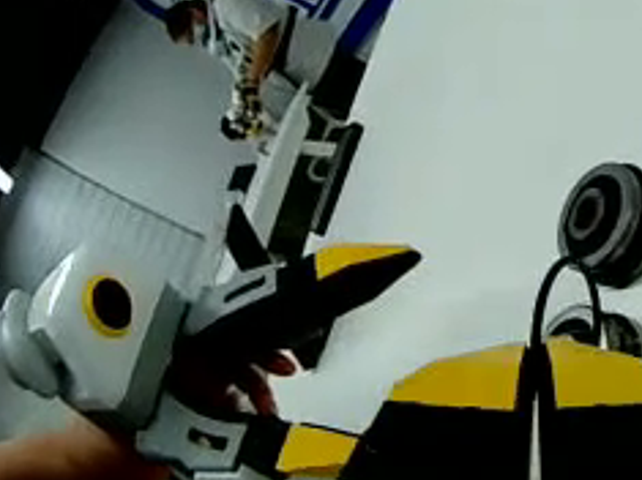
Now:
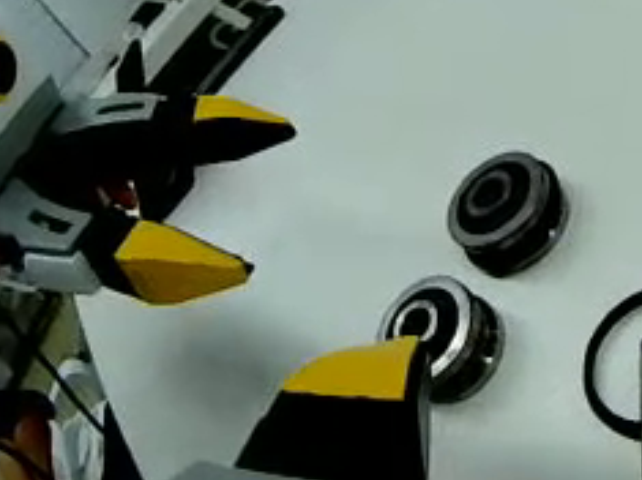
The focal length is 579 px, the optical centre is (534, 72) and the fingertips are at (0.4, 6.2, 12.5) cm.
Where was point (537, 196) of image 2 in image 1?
[631, 198]
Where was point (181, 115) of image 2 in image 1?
[304, 278]
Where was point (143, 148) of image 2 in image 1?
[279, 317]
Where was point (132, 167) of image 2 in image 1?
[276, 339]
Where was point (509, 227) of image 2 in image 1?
[615, 237]
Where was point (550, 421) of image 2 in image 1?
out of view
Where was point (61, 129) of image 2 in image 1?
[195, 328]
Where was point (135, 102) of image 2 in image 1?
[256, 279]
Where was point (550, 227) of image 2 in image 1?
out of view
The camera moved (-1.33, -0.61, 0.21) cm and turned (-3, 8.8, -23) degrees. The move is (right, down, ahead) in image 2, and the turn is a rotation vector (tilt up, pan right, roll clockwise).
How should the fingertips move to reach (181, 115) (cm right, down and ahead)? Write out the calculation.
Same point in image 1: (304, 278)
Lens distortion: too large to triangulate
Estimated depth ≈ 22.4 cm
Right of the camera ≈ -15.8 cm
Down from the camera ≈ 1.9 cm
Offset = (right, down, depth) - fingertips = (-15.8, 1.9, 22.4) - (0.4, 6.2, 12.5) = (-16.2, -4.3, 9.9) cm
Between the fingers? no
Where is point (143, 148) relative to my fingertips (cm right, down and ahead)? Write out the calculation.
Same point in image 1: (279, 317)
Lens distortion: too large to triangulate
Estimated depth ≈ 21.9 cm
Right of the camera ≈ -17.8 cm
Down from the camera ≈ 3.5 cm
Offset = (right, down, depth) - fingertips = (-17.8, 3.5, 21.9) - (0.4, 6.2, 12.5) = (-18.2, -2.7, 9.4) cm
Between the fingers? no
